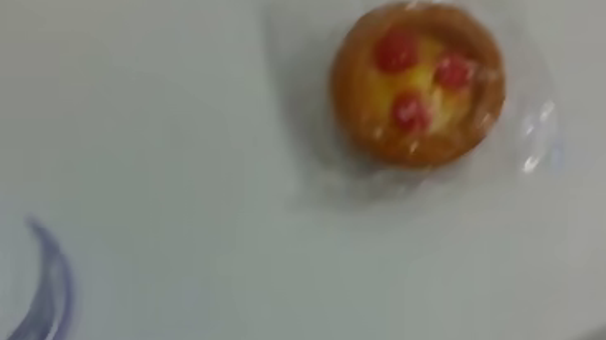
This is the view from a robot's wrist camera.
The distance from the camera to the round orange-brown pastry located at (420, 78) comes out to 0.401 m.
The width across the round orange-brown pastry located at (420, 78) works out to 0.070 m.
